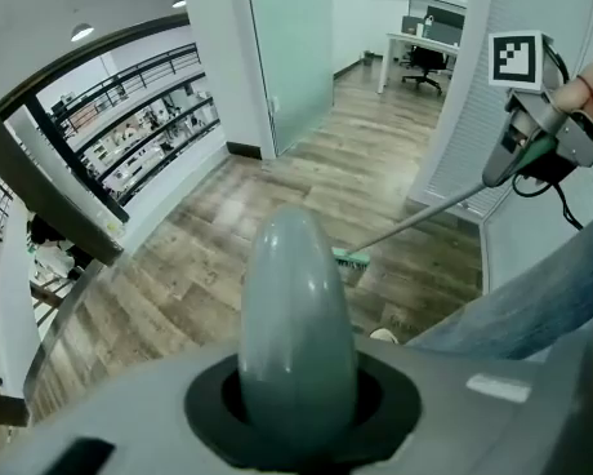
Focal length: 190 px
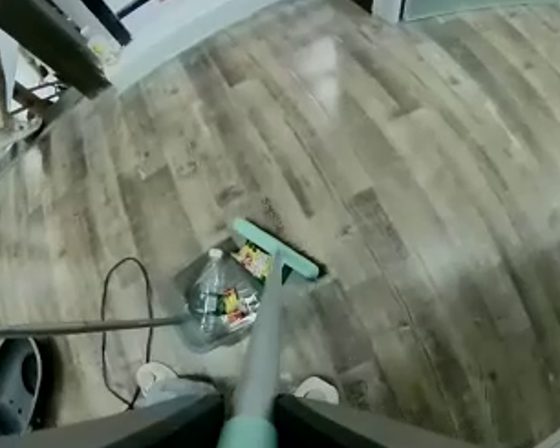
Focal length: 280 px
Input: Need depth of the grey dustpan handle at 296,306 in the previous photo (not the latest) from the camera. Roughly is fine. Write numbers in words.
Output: seven centimetres
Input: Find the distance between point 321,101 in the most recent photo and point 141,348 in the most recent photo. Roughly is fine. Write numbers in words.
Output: ninety-one centimetres
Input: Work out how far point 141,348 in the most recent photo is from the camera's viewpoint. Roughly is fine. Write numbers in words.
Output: sixty-nine centimetres
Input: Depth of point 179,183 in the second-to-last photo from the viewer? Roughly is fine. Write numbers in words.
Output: one hundred six centimetres
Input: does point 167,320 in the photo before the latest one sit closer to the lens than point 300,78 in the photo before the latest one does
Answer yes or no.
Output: yes
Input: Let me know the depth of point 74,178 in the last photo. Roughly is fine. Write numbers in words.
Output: ninety-three centimetres
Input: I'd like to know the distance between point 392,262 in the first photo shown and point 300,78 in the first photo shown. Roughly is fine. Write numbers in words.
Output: one hundred twenty-seven centimetres
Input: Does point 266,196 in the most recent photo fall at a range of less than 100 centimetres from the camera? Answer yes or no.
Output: yes
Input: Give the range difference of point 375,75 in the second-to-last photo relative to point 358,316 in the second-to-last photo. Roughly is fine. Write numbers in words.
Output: one hundred ninety centimetres
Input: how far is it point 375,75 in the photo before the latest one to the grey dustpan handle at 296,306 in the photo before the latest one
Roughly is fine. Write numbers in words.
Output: three hundred ninety-seven centimetres
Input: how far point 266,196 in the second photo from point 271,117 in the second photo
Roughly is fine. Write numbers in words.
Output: twenty-six centimetres
